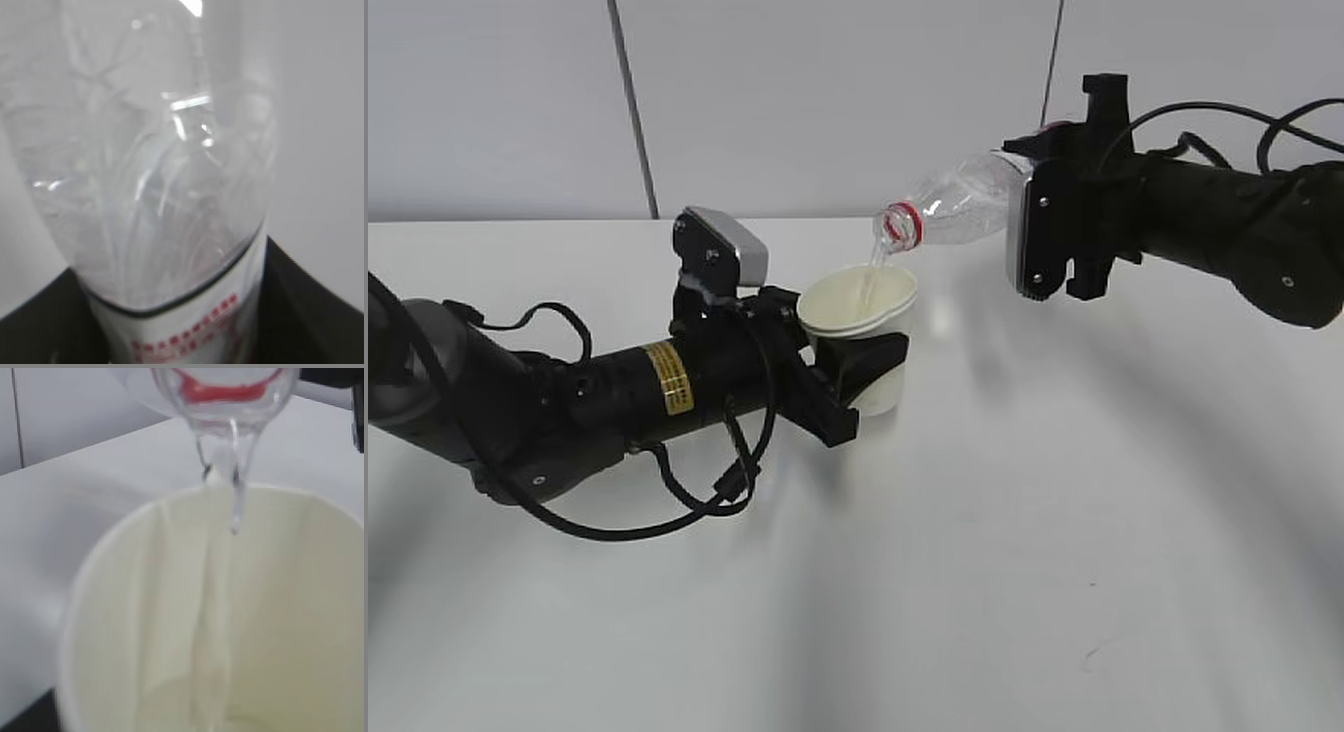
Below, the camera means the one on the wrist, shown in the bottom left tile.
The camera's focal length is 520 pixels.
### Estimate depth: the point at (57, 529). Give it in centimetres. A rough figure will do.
Roughly 35 centimetres

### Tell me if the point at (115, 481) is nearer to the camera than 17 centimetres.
No

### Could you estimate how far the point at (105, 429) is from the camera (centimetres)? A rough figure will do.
Roughly 50 centimetres

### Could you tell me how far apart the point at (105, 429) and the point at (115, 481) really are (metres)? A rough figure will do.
Roughly 0.11 metres

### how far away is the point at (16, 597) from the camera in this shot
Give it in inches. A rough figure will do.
Roughly 11 inches

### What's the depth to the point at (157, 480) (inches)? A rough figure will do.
Roughly 17 inches

